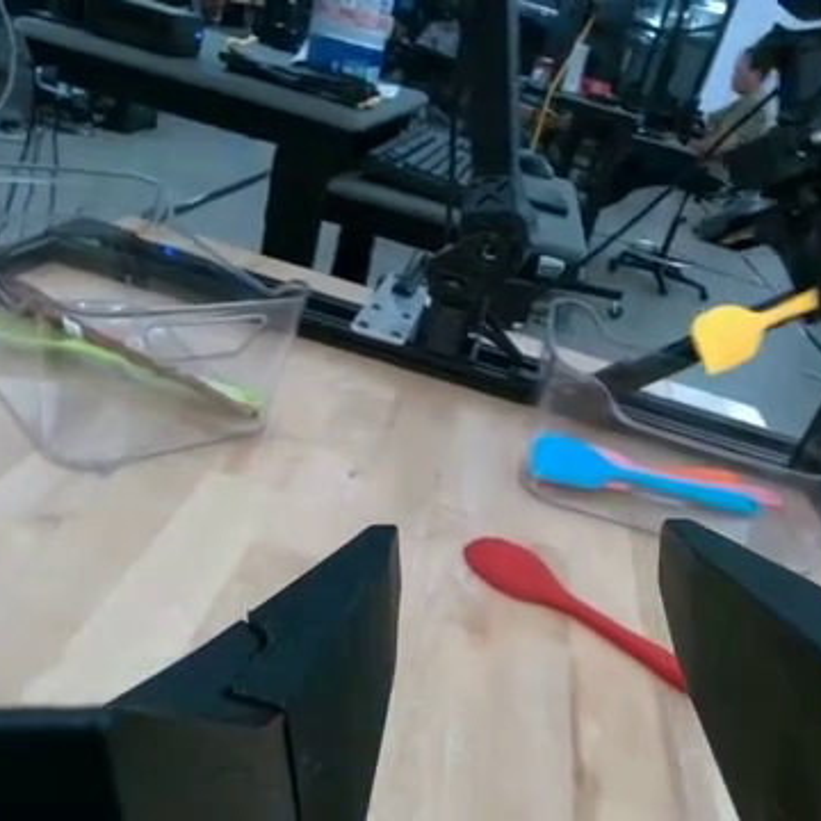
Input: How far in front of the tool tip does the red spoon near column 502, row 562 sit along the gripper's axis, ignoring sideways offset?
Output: 300 mm.
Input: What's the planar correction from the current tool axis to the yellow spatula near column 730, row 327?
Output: 165 mm right, then 51 mm down.
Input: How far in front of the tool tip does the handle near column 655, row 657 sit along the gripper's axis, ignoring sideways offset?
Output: 243 mm.
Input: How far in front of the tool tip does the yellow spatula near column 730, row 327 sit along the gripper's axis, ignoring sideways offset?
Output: 368 mm.
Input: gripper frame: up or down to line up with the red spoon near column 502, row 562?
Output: Down.
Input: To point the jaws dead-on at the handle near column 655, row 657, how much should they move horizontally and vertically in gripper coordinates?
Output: 100 mm right, then 209 mm down.
